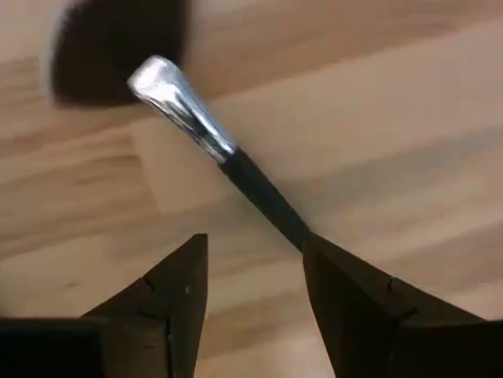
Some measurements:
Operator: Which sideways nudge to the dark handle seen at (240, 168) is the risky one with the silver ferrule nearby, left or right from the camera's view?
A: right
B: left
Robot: B
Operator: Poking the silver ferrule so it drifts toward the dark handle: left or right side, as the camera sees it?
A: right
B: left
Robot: B
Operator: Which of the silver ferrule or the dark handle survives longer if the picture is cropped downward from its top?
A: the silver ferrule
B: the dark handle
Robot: B
